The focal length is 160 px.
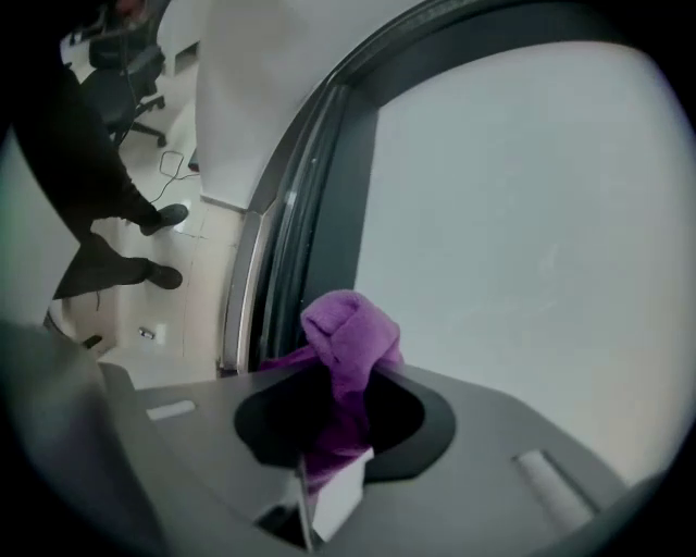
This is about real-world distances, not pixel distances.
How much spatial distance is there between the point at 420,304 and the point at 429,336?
0.026m

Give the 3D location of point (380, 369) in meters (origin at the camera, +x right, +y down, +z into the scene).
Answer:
(0.017, 0.049, 0.081)

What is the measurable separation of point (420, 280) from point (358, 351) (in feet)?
0.258

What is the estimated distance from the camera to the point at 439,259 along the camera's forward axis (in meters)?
0.119

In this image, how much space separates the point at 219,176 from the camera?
55.5 centimetres

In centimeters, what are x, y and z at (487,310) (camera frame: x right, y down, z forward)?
(9.0, 2.2, 8.7)

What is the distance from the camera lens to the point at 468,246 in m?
0.105

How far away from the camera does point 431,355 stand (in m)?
0.107

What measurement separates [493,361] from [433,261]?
0.083 meters

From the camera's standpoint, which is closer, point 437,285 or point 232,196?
point 437,285

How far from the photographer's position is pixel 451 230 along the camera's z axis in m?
0.116

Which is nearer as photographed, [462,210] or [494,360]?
[494,360]

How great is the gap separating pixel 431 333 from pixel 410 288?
0.130 feet

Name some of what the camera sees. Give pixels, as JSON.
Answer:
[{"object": "cloth", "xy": [349, 333]}]

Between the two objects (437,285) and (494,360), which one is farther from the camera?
(437,285)

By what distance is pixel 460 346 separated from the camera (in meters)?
0.094

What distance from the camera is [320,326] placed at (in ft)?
0.305

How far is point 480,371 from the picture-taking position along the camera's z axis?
0.080 meters
